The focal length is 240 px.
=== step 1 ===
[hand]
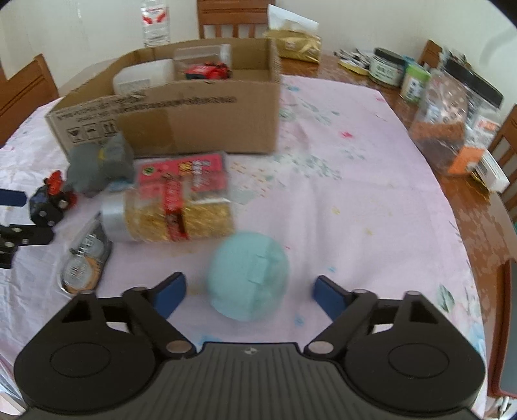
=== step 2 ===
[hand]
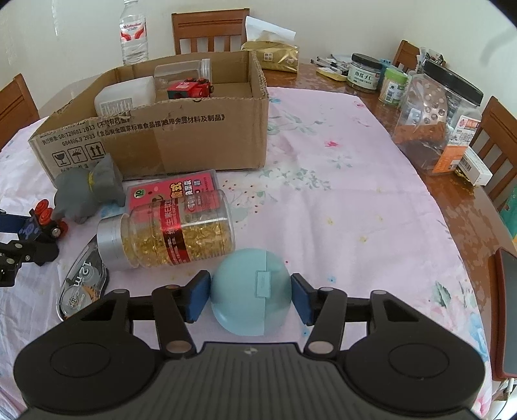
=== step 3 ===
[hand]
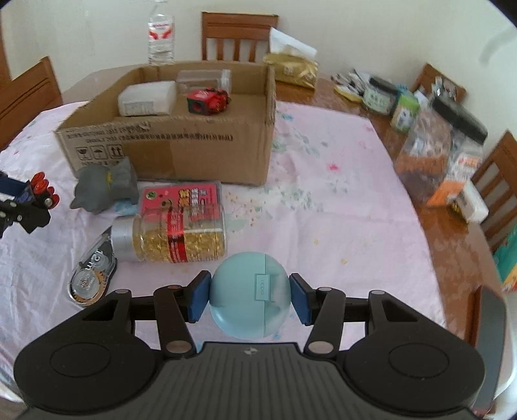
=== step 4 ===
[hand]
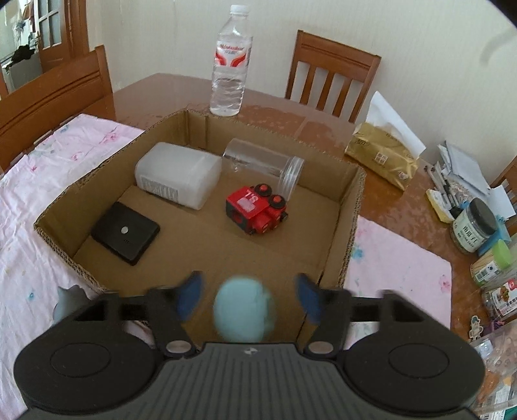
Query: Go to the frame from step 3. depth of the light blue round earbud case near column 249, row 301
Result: The depth is 12.4 cm.
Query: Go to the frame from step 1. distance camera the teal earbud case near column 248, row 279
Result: It's 12.7 cm away.
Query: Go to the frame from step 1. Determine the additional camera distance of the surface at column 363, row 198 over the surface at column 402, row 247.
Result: Depth difference is 3.0 cm.
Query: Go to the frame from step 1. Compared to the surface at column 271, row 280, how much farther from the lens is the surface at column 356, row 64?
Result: It's 31.7 cm farther away.
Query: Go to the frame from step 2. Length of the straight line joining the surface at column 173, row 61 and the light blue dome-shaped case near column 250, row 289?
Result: Roughly 38.8 cm.
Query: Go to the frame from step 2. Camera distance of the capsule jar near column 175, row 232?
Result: Roughly 14.1 cm.
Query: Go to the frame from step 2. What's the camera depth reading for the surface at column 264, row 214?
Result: Its depth is about 20.2 cm.
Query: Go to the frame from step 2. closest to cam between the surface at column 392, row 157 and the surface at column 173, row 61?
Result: The surface at column 392, row 157 is in front.
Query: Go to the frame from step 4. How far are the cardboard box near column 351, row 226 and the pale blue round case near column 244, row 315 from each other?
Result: Estimated: 12.7 cm.
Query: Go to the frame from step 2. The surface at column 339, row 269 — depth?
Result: It's about 17.2 cm away.
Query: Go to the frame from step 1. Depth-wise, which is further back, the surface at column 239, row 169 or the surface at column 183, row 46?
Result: It would be the surface at column 183, row 46.
